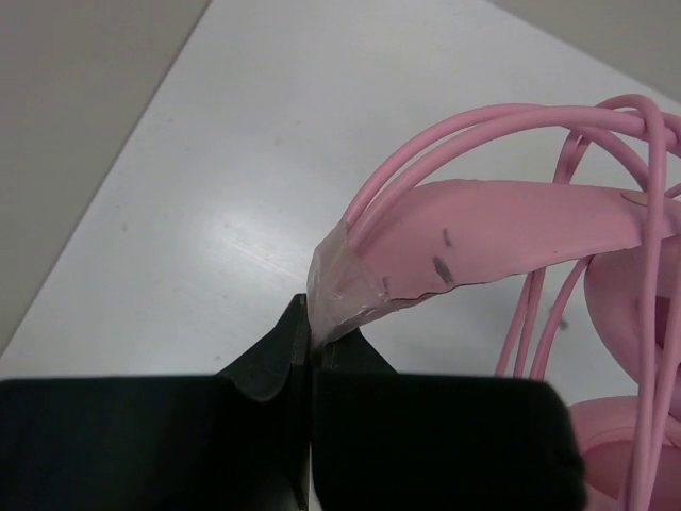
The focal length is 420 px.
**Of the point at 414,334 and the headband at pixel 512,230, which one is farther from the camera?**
the point at 414,334

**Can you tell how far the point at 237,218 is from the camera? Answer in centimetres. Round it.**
about 48 cm

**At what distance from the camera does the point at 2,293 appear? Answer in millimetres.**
about 443 mm

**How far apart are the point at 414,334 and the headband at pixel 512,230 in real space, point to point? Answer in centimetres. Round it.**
about 39 cm

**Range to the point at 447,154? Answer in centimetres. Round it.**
about 11 cm

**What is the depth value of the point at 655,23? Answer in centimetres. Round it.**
about 44 cm

